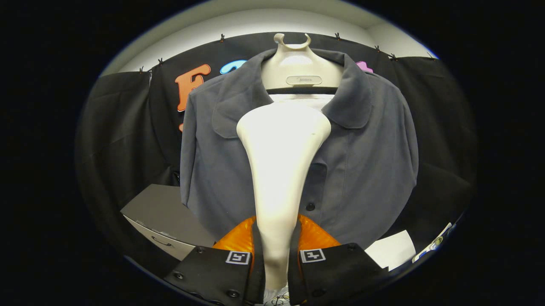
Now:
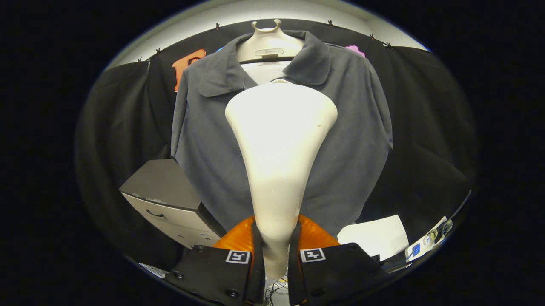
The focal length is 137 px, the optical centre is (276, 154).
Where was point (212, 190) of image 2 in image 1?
hidden
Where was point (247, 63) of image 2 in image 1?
[276, 94]
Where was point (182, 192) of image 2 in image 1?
[192, 230]
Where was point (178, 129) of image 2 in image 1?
[187, 174]
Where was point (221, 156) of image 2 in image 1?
[245, 209]
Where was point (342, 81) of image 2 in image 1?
[381, 121]
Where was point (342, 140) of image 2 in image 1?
[376, 186]
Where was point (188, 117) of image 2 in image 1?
[200, 160]
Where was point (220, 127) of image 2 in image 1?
[244, 178]
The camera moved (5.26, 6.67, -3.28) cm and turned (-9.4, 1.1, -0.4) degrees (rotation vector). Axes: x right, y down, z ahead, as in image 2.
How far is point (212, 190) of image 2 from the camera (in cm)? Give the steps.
Same point in image 1: hidden, so can't triangulate
Depth by eye ≈ 29.1 cm
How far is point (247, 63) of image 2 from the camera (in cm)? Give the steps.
Same point in image 1: (276, 94)
Lens distortion: too large to triangulate
Depth by eye ≈ 19.5 cm
